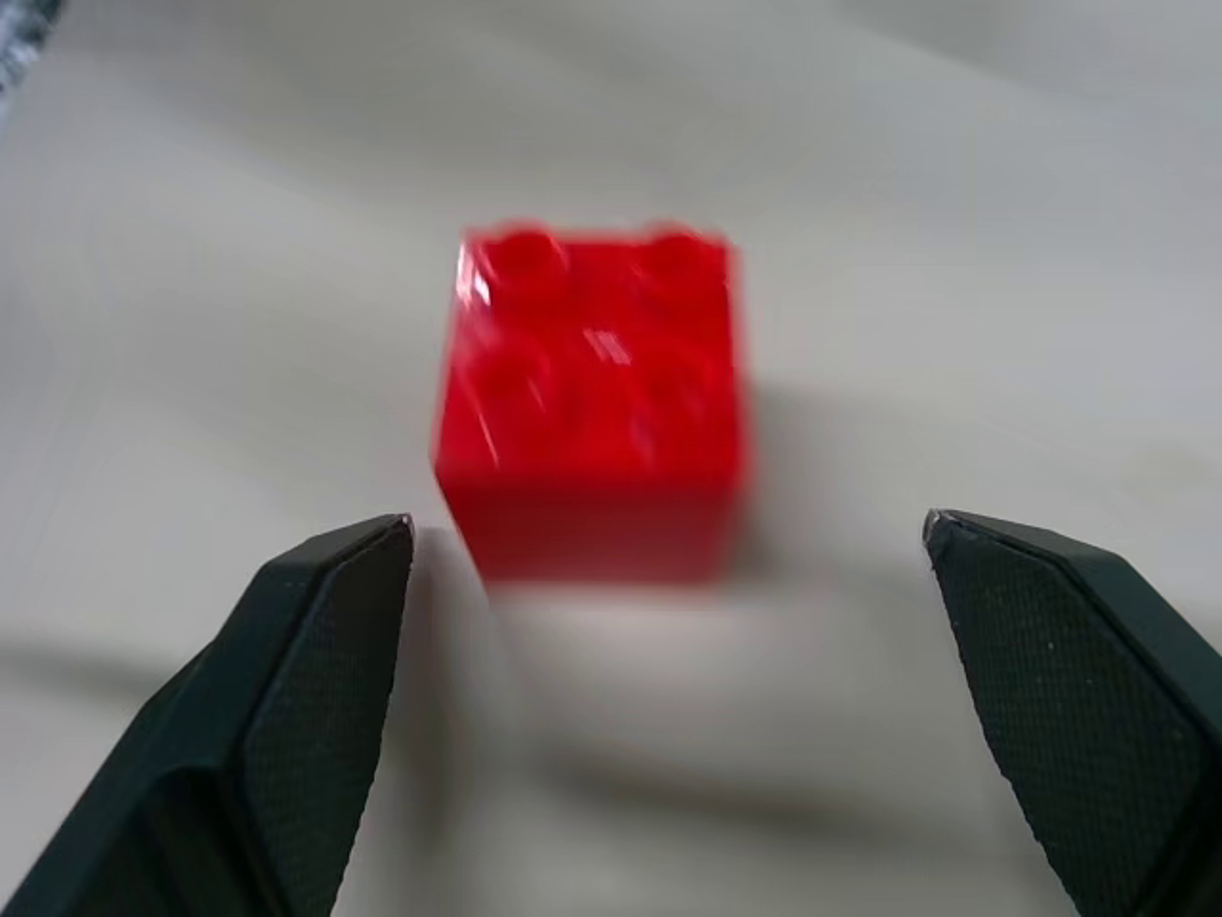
> Set the gripper width for the red cube at (596, 426): how wide is it (centimeters)? Format: JSON
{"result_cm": 3.2}
> What's the distance to the red cube at (596, 426) from the camera position (centimeters)? Format: JSON
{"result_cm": 7.9}
